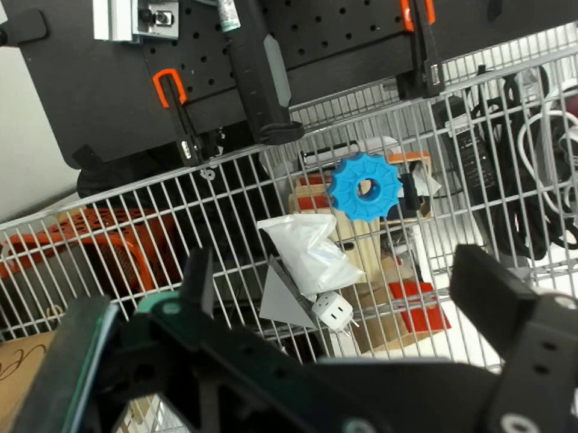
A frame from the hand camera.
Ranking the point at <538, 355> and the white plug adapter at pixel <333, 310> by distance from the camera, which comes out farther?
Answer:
The white plug adapter at pixel <333, 310>
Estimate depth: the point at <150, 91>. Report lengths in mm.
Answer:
530mm
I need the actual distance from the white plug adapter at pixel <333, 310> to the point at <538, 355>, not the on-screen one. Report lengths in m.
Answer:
0.514m
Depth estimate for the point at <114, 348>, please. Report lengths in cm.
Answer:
10.1cm
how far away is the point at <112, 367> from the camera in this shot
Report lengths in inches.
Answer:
3.8in
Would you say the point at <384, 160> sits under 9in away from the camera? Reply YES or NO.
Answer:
NO
